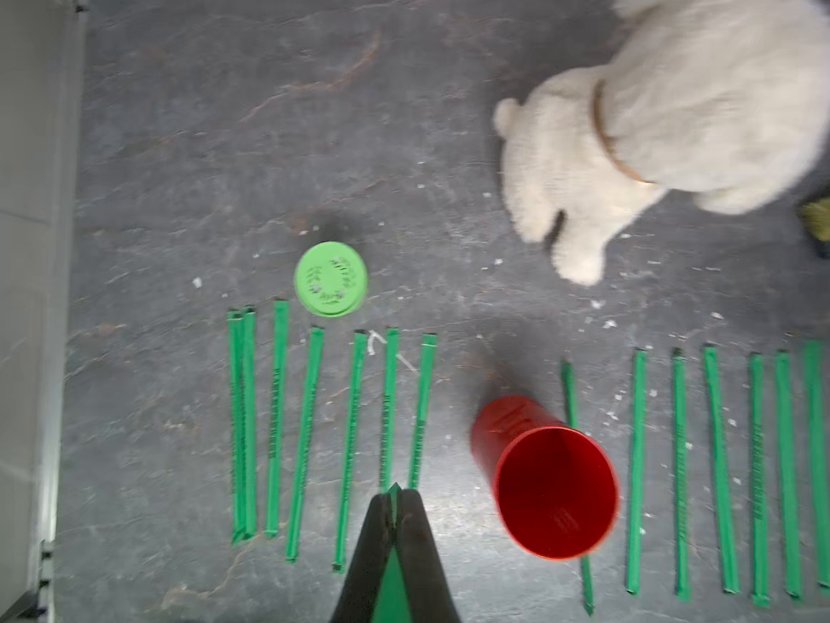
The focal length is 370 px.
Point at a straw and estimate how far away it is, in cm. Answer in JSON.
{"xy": [317, 332], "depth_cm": 39.7}
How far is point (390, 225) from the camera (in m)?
0.40
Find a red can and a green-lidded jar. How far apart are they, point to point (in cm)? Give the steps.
Red can: pixel (547, 466), depth ≈ 36.2 cm
Green-lidded jar: pixel (332, 270), depth ≈ 35.1 cm
Offset across the image ≈ 27.6 cm
Depth offset = 36.2 − 35.1 = 1.1 cm
Total distance = √(offset across the image² + depth offset²) = √(27.6² + 1.1²) = 27.6 cm
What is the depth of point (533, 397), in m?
0.39
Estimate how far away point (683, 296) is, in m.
0.39
